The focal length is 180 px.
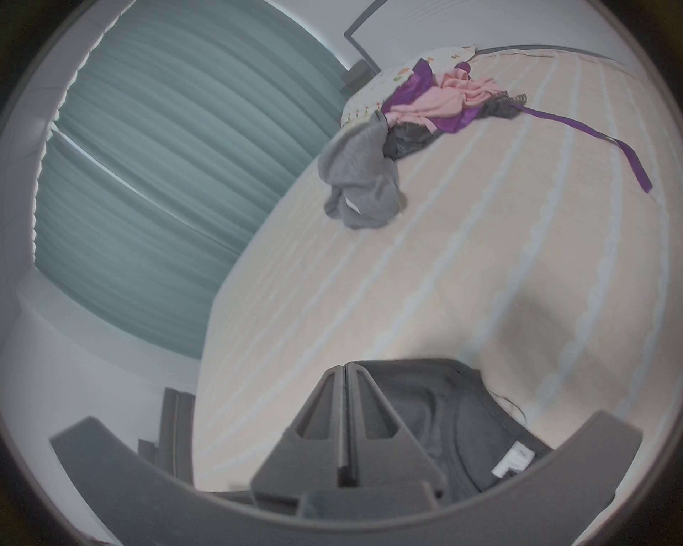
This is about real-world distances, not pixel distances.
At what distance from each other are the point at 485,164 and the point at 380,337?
281 mm

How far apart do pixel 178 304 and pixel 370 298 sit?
2.16m

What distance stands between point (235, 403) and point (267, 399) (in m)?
0.18

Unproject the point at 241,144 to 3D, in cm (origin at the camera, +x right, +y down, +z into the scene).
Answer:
(-73.2, -93.4, 106.8)

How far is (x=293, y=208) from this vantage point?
0.74m

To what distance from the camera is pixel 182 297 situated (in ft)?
4.89

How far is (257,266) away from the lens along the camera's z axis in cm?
72.9

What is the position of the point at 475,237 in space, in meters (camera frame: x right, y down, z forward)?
(0.148, -0.039, 0.176)

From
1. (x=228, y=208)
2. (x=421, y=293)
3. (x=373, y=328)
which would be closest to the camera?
(x=421, y=293)

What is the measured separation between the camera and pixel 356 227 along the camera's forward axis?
1.113 feet

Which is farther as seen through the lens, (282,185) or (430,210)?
(282,185)

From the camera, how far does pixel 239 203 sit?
4.190 ft

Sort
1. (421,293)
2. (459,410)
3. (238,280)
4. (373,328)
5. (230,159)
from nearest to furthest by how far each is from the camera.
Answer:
1. (459,410)
2. (421,293)
3. (373,328)
4. (238,280)
5. (230,159)

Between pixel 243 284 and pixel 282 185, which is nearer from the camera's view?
pixel 243 284

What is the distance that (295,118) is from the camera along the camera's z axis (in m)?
1.10

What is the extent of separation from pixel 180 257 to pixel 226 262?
441mm

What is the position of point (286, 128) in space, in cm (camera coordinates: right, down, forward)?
(-40.8, -107.8, 112.3)

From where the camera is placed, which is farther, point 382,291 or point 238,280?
point 238,280

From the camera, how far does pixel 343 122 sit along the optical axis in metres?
0.94

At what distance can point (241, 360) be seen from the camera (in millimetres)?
444

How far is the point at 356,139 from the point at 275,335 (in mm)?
419

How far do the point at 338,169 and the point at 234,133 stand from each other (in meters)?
1.32

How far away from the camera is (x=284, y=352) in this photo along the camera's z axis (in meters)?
0.32
